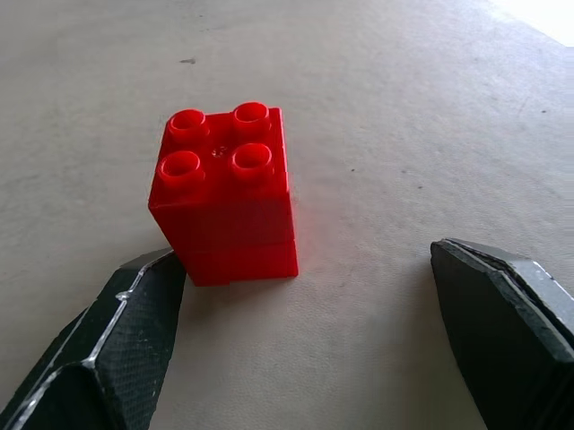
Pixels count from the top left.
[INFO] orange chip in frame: no
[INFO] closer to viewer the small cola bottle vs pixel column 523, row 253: not in frame
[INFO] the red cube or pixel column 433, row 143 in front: red cube
